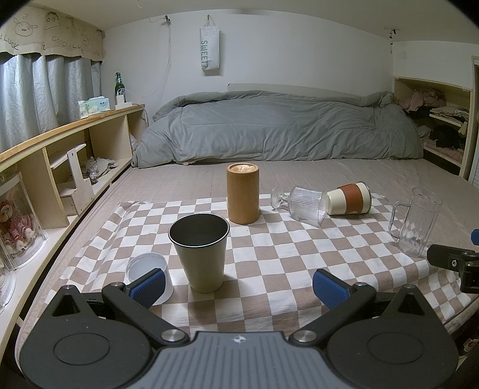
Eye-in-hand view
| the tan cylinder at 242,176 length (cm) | 13.1 |
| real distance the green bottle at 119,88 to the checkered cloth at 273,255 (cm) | 139.3 |
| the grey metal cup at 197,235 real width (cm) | 6.5 |
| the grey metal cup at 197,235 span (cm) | 11.2 |
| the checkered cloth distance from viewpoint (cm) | 39.0 |
